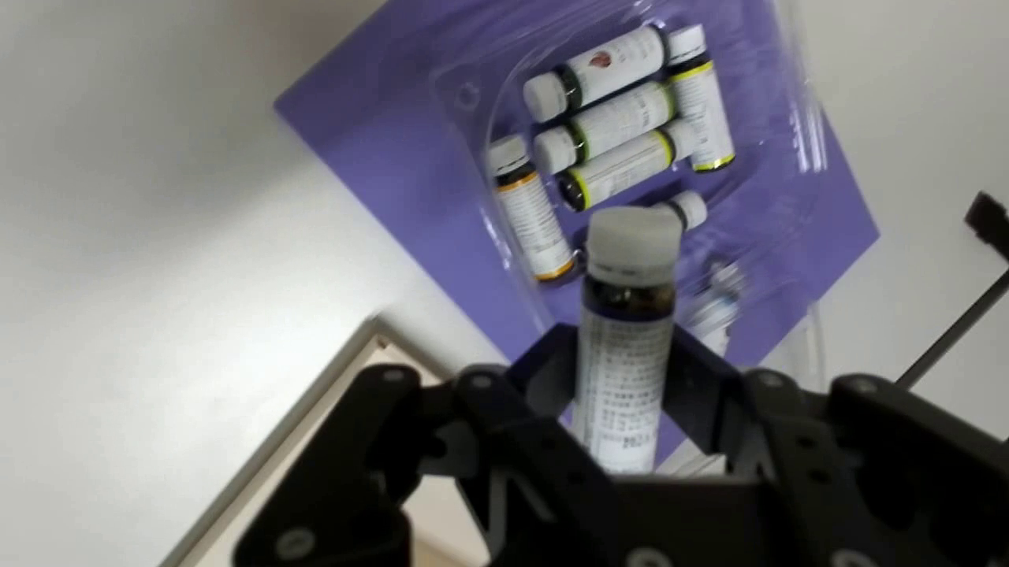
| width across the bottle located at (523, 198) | 0.9 in. |
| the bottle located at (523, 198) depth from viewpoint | 11.9 in. |
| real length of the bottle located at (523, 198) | 3.2 in. |
